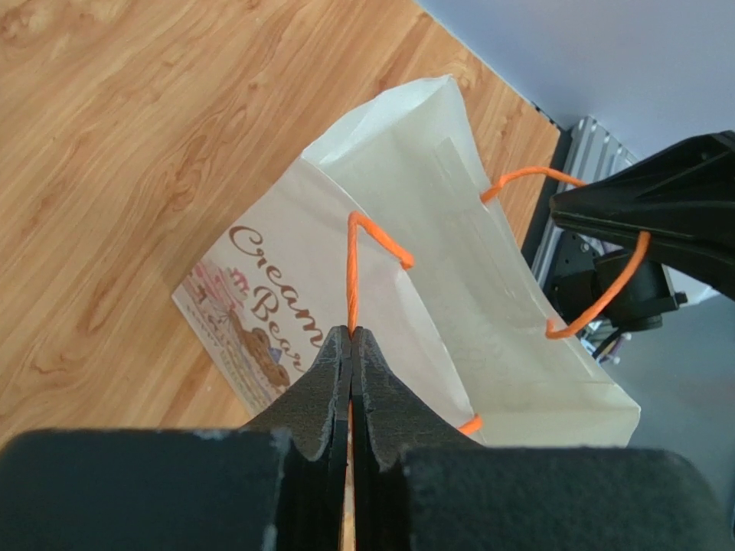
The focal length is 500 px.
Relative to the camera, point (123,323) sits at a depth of 40.0 centimetres.
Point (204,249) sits 44.7 centimetres from the camera.
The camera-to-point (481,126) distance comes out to 65.2 centimetres.
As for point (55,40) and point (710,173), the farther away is point (55,40).
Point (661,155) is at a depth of 25.5 centimetres.
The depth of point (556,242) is 66.4 centimetres.
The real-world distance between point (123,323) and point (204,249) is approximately 9.4 centimetres.
